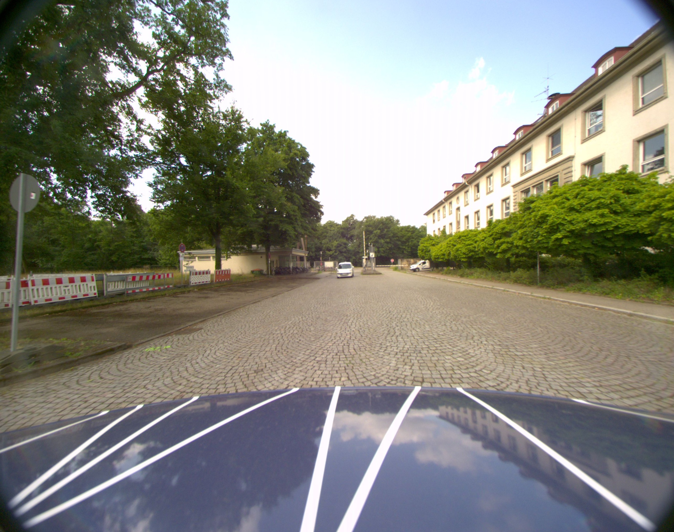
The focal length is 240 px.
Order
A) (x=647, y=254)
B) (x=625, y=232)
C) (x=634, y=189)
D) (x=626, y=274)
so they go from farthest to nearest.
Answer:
(x=626, y=274), (x=647, y=254), (x=634, y=189), (x=625, y=232)

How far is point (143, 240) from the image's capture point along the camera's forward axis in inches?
2441

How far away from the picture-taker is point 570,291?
34.9ft

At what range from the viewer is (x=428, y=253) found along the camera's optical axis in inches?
1247

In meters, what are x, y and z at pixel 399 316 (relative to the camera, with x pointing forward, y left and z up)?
(7.43, -1.92, -1.50)

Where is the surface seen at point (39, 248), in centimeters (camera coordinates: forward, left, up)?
(3899, 4919, 330)

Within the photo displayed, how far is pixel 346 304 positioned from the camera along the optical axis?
980 cm

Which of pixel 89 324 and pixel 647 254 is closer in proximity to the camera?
pixel 89 324

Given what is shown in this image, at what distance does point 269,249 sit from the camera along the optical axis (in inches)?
1154

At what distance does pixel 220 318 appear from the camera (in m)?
8.14

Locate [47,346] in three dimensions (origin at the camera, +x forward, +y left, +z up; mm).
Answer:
(5311, 6531, -1754)

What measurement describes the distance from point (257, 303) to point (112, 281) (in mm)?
6881

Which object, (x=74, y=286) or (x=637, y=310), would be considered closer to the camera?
(x=637, y=310)

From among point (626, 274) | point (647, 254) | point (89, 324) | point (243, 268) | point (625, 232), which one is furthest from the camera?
point (243, 268)

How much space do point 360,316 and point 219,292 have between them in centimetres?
1080

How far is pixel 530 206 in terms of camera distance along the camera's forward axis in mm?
11787

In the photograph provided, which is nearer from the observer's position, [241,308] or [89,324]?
[89,324]

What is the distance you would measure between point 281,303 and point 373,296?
4.59 metres

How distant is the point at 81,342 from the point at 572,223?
1662 cm

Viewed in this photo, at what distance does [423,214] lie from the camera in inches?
2081

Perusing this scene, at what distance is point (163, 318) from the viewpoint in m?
7.98

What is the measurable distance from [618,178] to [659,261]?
12.3 ft

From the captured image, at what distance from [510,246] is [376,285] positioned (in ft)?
29.2
